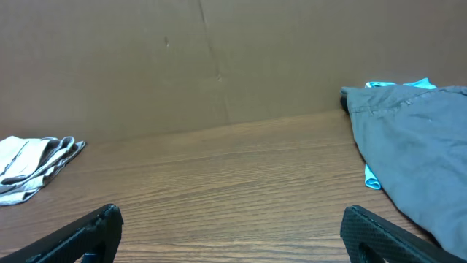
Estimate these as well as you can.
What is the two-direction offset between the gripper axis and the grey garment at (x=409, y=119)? Move 11.9 inches right and 3.0 inches down.
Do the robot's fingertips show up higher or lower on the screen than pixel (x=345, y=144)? The robot's fingertips are lower in the shot.
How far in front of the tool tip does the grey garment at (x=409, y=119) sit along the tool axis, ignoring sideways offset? Roughly 11.9 inches.
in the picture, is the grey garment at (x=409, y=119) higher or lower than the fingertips The grey garment at (x=409, y=119) is higher in the picture.
